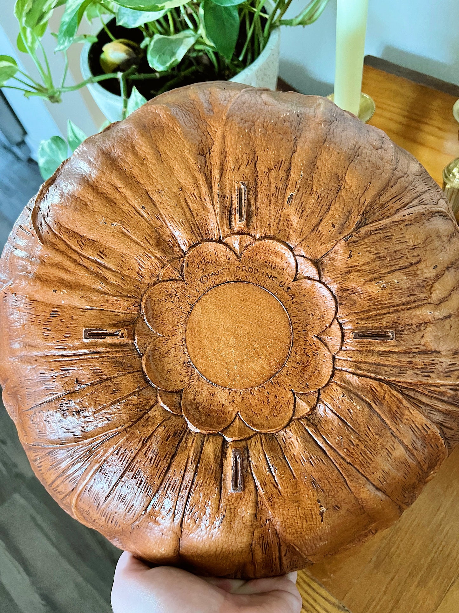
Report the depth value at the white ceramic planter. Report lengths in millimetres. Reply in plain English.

Looks like 478 millimetres.

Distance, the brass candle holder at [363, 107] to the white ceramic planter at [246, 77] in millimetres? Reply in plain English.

Estimated: 113 millimetres.

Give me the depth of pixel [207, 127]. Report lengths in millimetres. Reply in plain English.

It's 386 millimetres away.

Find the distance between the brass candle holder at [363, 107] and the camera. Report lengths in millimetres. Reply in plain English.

The depth is 536 millimetres.

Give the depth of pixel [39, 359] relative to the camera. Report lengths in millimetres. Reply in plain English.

I'd estimate 372 millimetres.

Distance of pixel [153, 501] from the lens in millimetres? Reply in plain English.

356 millimetres or so.

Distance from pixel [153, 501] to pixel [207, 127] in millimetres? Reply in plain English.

Close to 216 millimetres.

